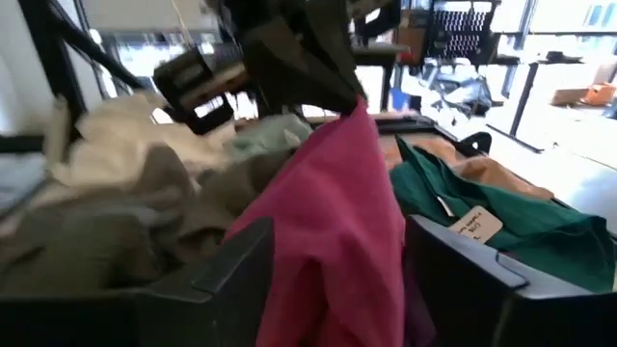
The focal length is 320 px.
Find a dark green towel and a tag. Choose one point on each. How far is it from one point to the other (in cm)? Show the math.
Dark green towel: pixel (510, 226), depth ≈ 30.7 cm
Tag: pixel (474, 226), depth ≈ 30.5 cm
Offset across the image ≈ 3.7 cm
Depth offset = 30.7 − 30.5 = 0.2 cm
Total distance = √(offset across the image² + depth offset²) = √(3.7² + 0.2²) = 3.7 cm
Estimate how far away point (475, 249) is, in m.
0.079
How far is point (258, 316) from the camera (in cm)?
8.8
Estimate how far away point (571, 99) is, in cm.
371.4
